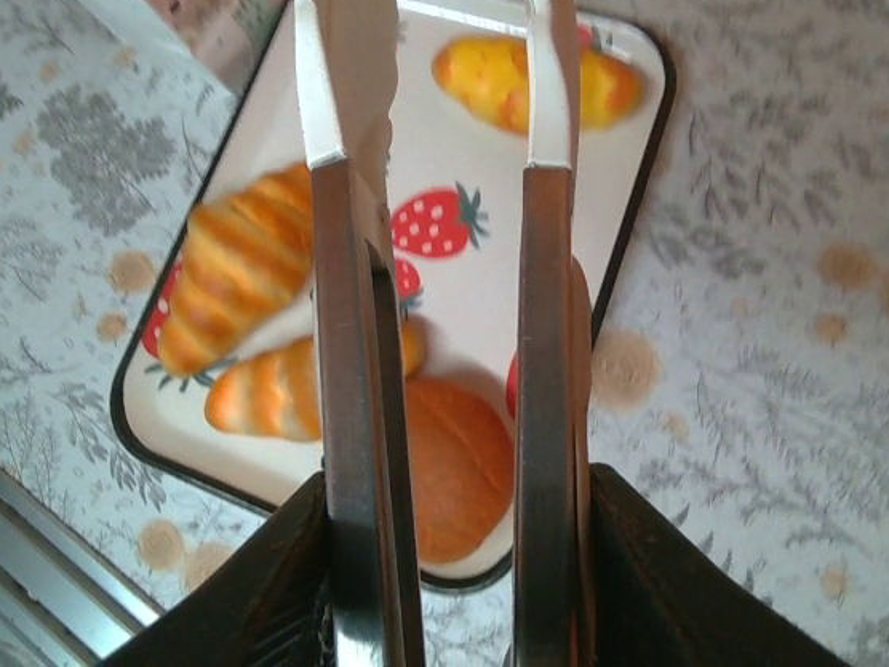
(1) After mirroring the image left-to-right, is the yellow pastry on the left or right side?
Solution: Left.
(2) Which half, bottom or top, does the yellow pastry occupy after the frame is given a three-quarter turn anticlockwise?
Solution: Bottom.
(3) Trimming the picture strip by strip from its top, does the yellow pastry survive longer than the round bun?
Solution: No.
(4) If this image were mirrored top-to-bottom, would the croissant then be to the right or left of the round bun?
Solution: Left.
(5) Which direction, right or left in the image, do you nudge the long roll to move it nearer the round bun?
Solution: Right.
